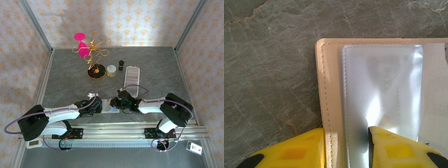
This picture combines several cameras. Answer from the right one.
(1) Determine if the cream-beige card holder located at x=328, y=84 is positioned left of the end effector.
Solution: yes
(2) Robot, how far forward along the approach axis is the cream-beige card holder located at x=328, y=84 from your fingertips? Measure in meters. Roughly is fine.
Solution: 0.01 meters
